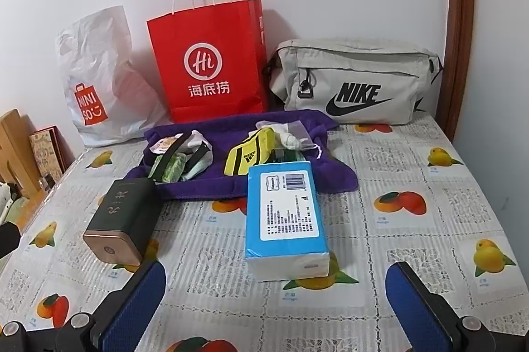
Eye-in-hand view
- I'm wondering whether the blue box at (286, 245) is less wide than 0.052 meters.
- No
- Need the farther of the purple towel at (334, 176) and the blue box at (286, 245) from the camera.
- The purple towel
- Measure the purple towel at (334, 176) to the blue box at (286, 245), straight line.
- 17.0 centimeters
